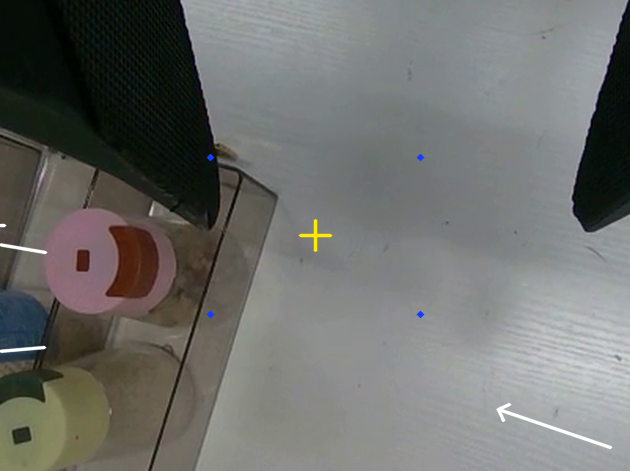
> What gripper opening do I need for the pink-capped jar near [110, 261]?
1.7 inches
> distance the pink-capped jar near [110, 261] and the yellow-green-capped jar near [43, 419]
3.0 inches
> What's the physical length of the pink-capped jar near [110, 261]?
3.0 inches
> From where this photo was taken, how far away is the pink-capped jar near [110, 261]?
10.4 inches
